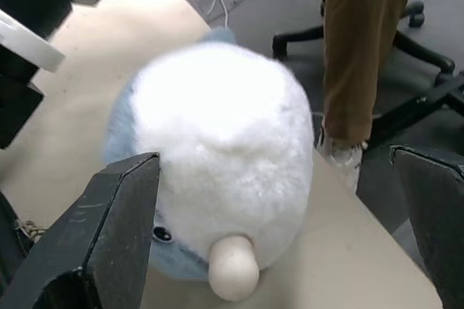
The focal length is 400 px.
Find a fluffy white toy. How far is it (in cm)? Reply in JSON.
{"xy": [219, 155], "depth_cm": 11.3}
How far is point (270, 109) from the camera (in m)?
0.120
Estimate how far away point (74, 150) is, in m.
0.207
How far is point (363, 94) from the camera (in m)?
0.922
